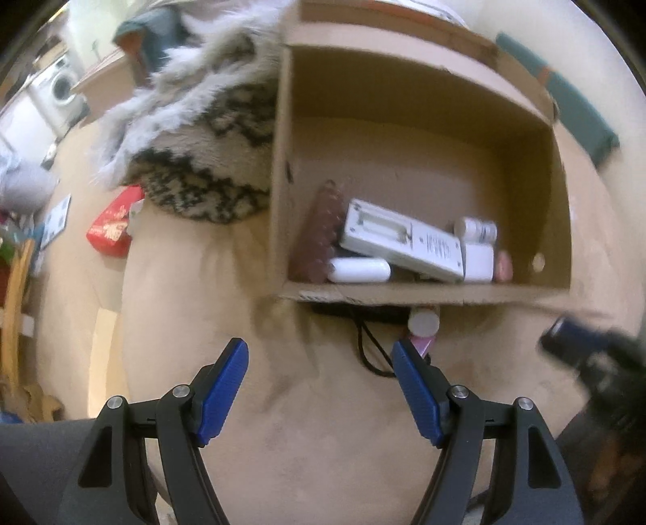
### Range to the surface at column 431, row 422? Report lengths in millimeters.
Approx. 63 mm.

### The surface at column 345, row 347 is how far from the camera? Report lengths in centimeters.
Approx. 20.4 cm.

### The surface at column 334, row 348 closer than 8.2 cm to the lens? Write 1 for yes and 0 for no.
0

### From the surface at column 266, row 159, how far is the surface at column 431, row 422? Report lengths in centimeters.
Approx. 22.3 cm.

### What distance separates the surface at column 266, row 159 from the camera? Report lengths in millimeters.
Approx. 204 mm.

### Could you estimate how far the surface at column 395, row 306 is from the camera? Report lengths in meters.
Approx. 0.211 m.

